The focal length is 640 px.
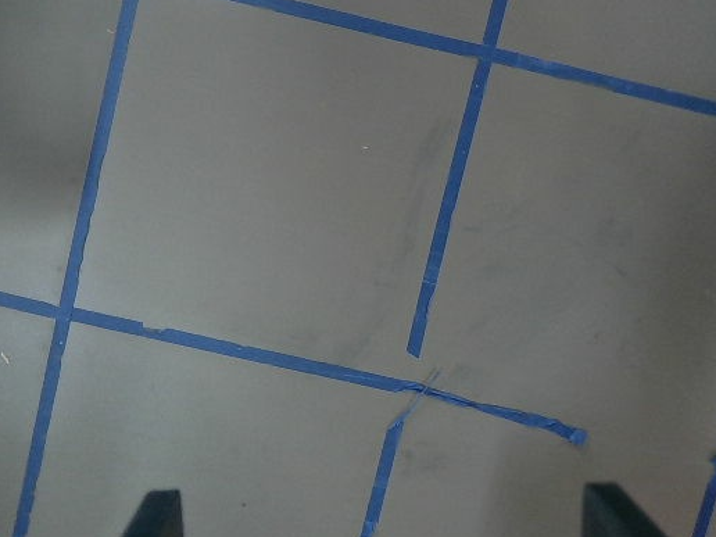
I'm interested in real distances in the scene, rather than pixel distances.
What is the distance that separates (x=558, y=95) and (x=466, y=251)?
0.123 m

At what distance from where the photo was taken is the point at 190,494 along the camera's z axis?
0.456m

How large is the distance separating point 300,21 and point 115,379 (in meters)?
0.278

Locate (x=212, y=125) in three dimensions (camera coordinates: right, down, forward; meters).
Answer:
(-0.099, -0.097, 0.435)

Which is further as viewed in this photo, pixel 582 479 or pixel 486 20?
pixel 582 479

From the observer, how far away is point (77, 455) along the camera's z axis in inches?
17.68

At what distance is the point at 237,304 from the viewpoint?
44.7cm

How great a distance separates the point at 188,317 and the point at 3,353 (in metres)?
0.132

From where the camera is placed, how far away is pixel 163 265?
441 mm

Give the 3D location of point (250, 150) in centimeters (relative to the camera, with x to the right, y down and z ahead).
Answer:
(-7.4, -8.1, 43.8)

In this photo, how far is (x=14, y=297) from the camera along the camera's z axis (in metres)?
0.437

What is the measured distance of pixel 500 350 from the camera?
0.460 meters

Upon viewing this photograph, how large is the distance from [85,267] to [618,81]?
0.388m

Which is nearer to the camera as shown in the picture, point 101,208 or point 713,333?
point 101,208

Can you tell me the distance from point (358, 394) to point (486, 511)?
127mm

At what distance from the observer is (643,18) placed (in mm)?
445

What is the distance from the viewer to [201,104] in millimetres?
434

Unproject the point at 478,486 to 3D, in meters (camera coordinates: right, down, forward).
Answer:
(0.086, 0.157, 0.468)

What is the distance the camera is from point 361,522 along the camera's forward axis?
465mm

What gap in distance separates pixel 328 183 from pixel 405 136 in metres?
0.062

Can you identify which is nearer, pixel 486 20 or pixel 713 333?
pixel 486 20
